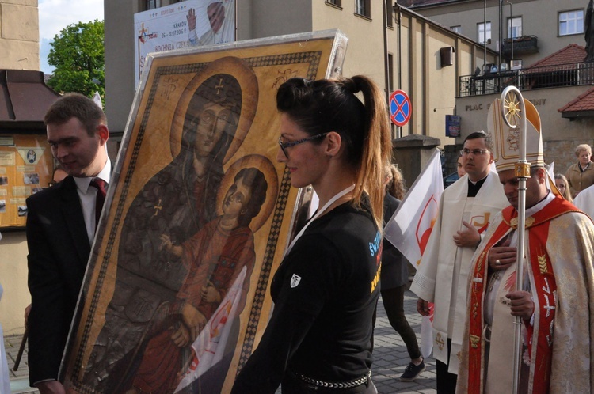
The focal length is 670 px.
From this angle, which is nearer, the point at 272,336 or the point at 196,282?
the point at 272,336

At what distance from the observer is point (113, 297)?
8.84 ft

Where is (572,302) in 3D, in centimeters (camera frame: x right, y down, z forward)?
(128, 49, 311)

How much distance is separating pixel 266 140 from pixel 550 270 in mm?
1632

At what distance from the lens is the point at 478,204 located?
15.3ft

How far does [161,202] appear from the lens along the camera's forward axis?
272cm

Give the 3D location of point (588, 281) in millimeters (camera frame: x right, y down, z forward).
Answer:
(1367, 395, 3117)

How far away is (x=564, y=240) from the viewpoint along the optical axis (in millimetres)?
3189

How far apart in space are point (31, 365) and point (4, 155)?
5.19 metres

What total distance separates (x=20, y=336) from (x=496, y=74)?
25176 millimetres

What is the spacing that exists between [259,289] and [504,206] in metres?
2.79

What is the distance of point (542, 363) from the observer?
3.17 m

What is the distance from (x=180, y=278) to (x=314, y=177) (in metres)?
0.85

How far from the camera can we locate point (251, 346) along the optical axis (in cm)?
219

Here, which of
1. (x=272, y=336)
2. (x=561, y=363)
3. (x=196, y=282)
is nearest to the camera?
(x=272, y=336)

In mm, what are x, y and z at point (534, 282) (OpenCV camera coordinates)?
(1154, 413, 3229)

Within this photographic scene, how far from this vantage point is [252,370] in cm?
174

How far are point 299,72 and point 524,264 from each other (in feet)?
5.47

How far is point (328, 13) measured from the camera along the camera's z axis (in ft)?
78.3

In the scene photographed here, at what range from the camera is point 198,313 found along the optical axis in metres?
2.39

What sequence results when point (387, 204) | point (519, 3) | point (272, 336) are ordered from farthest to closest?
point (519, 3) → point (387, 204) → point (272, 336)

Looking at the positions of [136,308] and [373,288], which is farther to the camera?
[136,308]

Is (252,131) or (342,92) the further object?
(252,131)
